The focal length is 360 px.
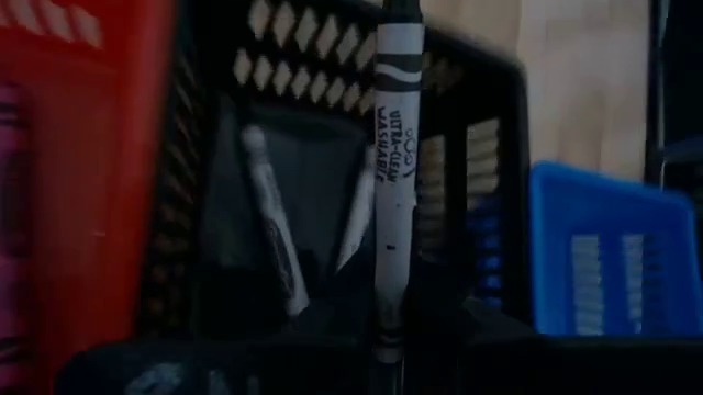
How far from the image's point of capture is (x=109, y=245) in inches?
2.50

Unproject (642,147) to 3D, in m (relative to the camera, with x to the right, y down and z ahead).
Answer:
(0.226, -0.042, 0.276)

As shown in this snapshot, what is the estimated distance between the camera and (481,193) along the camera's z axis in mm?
131

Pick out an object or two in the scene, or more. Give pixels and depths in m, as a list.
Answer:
- grey-white crayon [397,154]: 0.064 m

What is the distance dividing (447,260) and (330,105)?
7.7 centimetres

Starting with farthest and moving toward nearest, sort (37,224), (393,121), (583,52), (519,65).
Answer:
(583,52)
(519,65)
(37,224)
(393,121)

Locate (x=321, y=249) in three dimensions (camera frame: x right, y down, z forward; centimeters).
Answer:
(-1.2, 1.9, 13.6)

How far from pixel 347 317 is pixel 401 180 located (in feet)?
0.087

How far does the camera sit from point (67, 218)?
102 millimetres

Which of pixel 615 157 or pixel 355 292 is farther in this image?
pixel 615 157

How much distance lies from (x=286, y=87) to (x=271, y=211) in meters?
0.044

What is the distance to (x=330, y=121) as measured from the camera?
0.143 m

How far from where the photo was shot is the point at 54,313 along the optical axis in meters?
0.099

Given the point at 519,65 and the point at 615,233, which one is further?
the point at 615,233

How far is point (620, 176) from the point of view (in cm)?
25.5

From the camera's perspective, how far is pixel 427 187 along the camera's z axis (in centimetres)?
15.4

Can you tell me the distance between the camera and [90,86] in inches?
4.22

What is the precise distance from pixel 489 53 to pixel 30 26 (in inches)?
5.40
